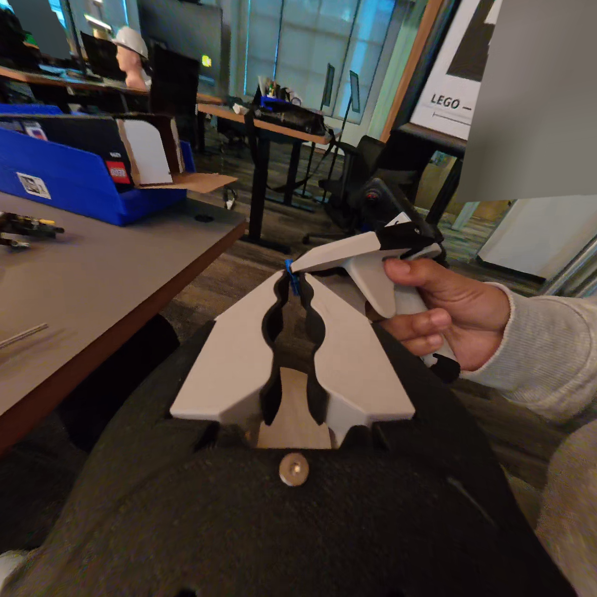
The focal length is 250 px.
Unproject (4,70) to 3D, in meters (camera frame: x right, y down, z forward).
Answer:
(-1.709, -1.325, 1.457)

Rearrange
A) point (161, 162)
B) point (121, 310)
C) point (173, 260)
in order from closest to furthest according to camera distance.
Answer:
point (121, 310)
point (173, 260)
point (161, 162)

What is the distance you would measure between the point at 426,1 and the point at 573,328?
5.825m

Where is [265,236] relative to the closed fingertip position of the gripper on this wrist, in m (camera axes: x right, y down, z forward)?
(-0.273, -0.490, 1.896)

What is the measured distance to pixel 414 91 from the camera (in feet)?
1.355

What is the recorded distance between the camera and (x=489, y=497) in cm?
5.0

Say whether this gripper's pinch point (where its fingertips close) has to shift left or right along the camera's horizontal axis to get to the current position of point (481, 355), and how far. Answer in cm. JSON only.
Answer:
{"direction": "right", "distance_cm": 14.1}

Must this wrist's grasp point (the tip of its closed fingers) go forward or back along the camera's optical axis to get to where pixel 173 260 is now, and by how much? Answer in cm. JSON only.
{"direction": "forward", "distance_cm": 20.3}

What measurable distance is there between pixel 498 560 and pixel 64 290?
0.372 meters

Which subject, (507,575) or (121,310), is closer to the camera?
(507,575)

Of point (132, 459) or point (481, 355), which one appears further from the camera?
point (481, 355)

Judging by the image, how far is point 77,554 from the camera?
41 millimetres

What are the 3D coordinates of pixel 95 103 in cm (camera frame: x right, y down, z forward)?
(-161.6, -155.1, 199.2)

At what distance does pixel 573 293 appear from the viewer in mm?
2055

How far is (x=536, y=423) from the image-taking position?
1.162m

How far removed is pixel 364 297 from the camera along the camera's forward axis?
20.3 centimetres

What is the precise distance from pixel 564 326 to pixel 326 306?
0.690ft

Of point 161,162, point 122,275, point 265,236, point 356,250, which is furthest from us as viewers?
point 265,236

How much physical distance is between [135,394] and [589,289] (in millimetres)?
2933

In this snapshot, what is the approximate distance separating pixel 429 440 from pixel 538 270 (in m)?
3.205

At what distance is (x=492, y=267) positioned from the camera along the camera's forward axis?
8.306 feet

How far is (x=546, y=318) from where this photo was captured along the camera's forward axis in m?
0.190

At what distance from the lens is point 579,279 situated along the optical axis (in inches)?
81.20

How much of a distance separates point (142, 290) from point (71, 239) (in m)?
0.154

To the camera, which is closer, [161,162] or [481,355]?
[481,355]

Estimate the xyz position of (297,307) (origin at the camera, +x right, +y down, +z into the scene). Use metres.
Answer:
(-0.004, 0.055, 1.445)

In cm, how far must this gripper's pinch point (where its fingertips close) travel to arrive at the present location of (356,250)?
4.2
